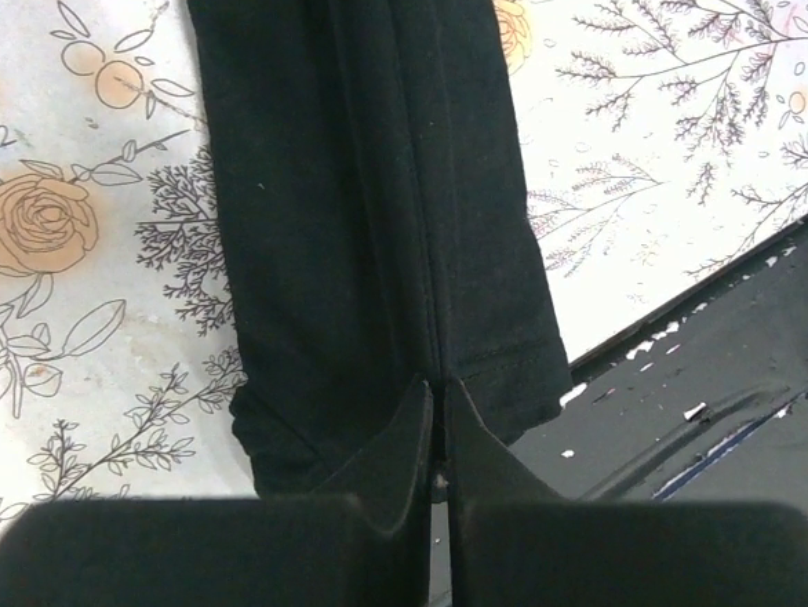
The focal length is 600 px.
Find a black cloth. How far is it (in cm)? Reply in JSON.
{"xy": [381, 244], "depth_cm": 16.5}
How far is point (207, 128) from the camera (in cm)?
16.7
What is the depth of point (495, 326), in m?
0.190
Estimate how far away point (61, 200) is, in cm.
15.6
